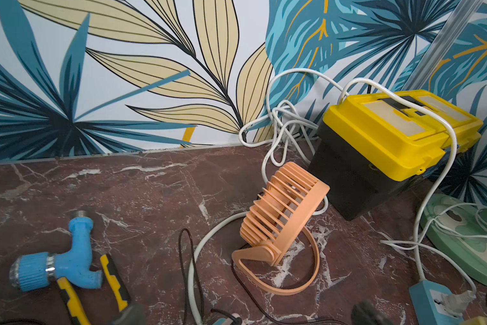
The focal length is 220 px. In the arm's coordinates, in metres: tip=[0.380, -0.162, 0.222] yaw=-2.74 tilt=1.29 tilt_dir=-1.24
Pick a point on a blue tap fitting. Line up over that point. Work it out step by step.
Blue tap fitting: pixel (39, 268)
Where the gripper would land: below the picture
Gap right in the picture ≈ -0.197 m
Gap up in the picture ≈ 0.083 m
Picture right, in the arm's axes = (cos(yaw), sin(yaw)) = (cos(-2.74), sin(-2.74)) = (-0.920, -0.391)
Picture up, in the arm's axes = (-sin(yaw), cos(yaw)) = (0.391, -0.920)
Move = gap right * picture right + gap up * picture up = -0.197 * (-0.920, -0.391) + 0.083 * (0.391, -0.920) = (0.214, 0.001) m
New position = tip + move = (0.380, -0.162) + (0.214, 0.001) = (0.594, -0.161) m
Distance to move = sqrt(0.214^2 + 0.001^2) = 0.214 m
Lined up before the move (within 0.02 m)? 0.214 >= 0.02, so no
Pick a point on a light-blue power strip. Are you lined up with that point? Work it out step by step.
Light-blue power strip: pixel (438, 323)
Where the gripper would land: below the picture
Gap right in the picture ≈ 0.318 m
Gap up in the picture ≈ 0.064 m
Picture right, in the arm's axes = (cos(yaw), sin(yaw)) = (cos(-2.74), sin(-2.74)) = (-0.920, -0.391)
Picture up, in the arm's axes = (-sin(yaw), cos(yaw)) = (0.391, -0.920)
Move = gap right * picture right + gap up * picture up = 0.318 * (-0.920, -0.391) + 0.064 * (0.391, -0.920) = (-0.268, -0.183) m
New position = tip + move = (0.380, -0.162) + (-0.268, -0.183) = (0.112, -0.345) m
Distance to move = sqrt((-0.268)^2 + (-0.183)^2) = 0.325 m
Lined up (within 0.02 m)? 0.325 >= 0.02, so no
